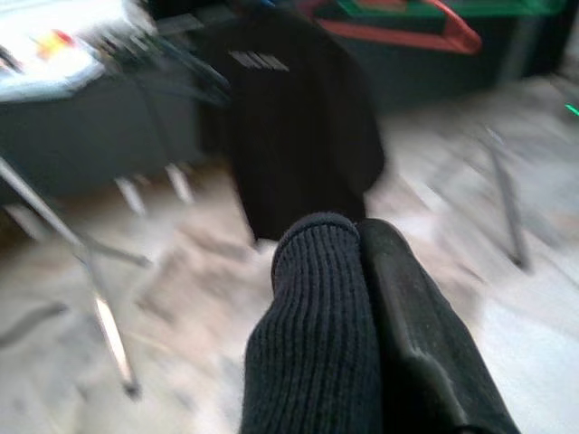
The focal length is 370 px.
[request] Any idea how far the spot at 141,332 is from the spot at 552,398 in cm?
[reply] 98.4
[request] Any idea how far the spot at 126,382 is from the spot at 562,307 in cm?
[reply] 107.3
[request] Any idea how far the spot at 166,276 is from the spot at 42,400 in cm?
[reply] 42.4
[request] Looking at this photo, what's the depth of the spot at 335,42 in cm?
[reply] 53.2
